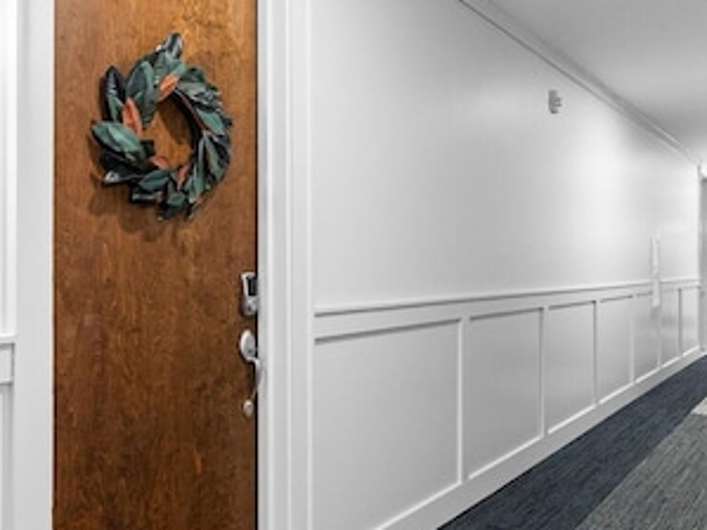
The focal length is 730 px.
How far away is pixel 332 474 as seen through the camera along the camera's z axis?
2.50 metres

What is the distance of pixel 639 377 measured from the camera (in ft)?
20.5

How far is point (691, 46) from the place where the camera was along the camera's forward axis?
441 centimetres

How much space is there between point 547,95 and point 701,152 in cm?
487

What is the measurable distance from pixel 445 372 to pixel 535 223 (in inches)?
53.9

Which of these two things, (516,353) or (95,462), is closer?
(95,462)

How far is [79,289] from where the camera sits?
175 centimetres

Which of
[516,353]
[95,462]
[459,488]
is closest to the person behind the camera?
[95,462]

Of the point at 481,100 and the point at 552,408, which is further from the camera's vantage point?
the point at 552,408

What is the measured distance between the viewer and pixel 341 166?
2532mm

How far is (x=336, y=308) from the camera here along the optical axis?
248cm

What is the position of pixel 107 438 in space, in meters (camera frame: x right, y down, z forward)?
(-0.64, 0.45, 1.83)

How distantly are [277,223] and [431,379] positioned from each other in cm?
112

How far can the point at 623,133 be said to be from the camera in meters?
5.84

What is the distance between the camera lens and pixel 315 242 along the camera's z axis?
2391 millimetres

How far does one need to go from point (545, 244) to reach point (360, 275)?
6.52 ft

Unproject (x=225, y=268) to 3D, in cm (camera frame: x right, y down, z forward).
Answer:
(-40, 1, 222)

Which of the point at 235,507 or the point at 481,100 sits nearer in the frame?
the point at 235,507

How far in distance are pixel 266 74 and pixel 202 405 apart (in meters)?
1.07

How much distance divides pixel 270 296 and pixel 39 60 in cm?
103

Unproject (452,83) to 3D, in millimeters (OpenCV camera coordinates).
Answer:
(432, -803, 3296)

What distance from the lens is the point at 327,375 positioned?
2.47 metres

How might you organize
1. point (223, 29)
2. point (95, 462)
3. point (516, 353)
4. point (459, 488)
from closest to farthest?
point (95, 462), point (223, 29), point (459, 488), point (516, 353)
